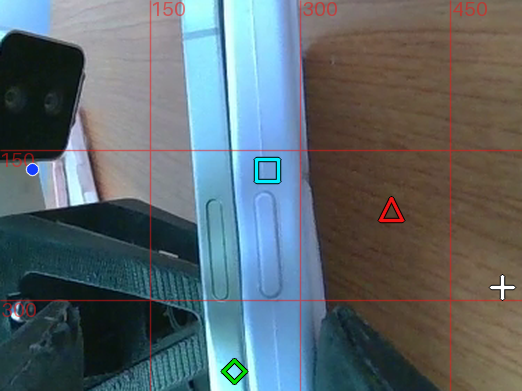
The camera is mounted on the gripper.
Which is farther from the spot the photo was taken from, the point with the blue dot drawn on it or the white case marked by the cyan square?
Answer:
the point with the blue dot drawn on it
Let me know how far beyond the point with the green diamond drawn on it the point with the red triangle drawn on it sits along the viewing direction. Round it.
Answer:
4cm
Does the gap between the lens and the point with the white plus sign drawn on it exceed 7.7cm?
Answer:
yes
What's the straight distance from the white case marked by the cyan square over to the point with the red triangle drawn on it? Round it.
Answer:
5cm
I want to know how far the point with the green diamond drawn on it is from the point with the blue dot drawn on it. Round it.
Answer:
13cm
